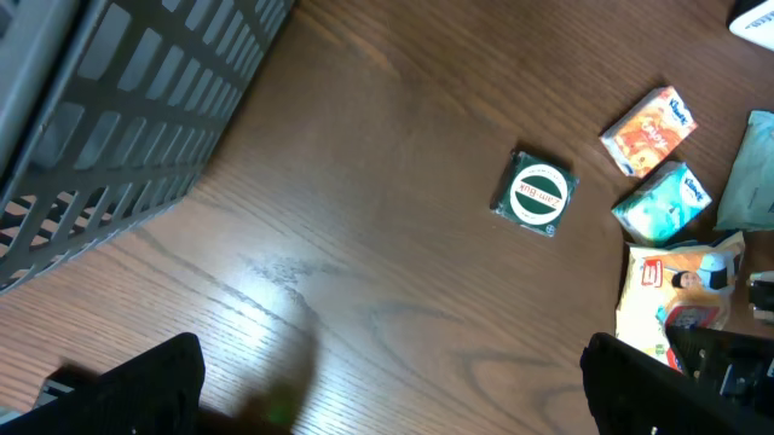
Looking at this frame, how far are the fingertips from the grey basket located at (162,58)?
The gap is 6.6 inches.
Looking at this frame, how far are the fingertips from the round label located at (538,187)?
The gap is 12.1 inches.
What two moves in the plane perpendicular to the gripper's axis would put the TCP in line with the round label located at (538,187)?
It's 5.4 inches to the right and 2.4 inches down in the gripper's frame.
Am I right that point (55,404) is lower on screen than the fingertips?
Yes.
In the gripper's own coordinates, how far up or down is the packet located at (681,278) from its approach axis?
The TCP, moving up or down in the gripper's frame to center on the packet located at (681,278), needs to go 6.0 inches down.
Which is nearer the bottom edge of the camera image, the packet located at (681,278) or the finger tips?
The finger tips are nearer the bottom of the camera image than the packet located at (681,278).
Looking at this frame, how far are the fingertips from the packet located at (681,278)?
The gap is 16.4 inches.
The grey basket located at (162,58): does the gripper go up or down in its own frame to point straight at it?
Shift up.
